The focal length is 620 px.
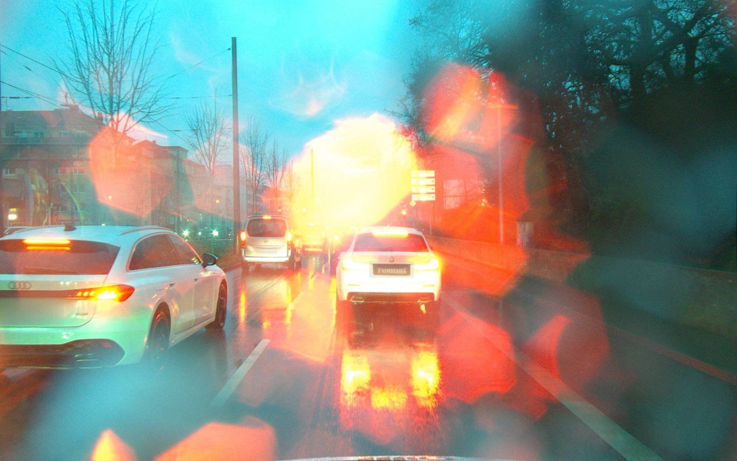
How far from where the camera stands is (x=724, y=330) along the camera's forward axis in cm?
812

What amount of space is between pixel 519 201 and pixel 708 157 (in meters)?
14.5

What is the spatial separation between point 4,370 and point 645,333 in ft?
25.1

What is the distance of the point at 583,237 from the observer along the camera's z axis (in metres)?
17.0

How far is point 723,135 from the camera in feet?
30.9

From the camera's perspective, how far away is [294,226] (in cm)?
2036

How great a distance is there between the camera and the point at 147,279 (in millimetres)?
5982

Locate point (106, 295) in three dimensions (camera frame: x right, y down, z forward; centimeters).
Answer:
(-227, 55, 526)

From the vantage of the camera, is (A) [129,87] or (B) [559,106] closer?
(A) [129,87]

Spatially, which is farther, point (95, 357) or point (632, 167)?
point (632, 167)

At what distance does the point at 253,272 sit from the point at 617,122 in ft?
39.2

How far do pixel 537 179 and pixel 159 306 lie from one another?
14.4 m

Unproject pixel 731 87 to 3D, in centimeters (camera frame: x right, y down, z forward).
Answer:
(557, -207, 966)

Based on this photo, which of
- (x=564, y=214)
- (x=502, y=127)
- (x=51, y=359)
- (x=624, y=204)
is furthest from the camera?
(x=502, y=127)

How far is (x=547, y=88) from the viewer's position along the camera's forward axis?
67.8 feet

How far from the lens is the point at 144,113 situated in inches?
592

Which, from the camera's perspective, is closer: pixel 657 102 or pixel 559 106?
pixel 657 102

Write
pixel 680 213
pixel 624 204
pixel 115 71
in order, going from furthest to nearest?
1. pixel 115 71
2. pixel 624 204
3. pixel 680 213

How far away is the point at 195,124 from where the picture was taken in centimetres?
2470

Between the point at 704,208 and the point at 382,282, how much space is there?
5.61 metres

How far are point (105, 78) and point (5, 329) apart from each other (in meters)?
11.7

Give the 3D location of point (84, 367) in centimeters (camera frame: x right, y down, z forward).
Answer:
(-236, 109, 505)

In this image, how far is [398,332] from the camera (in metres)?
9.94
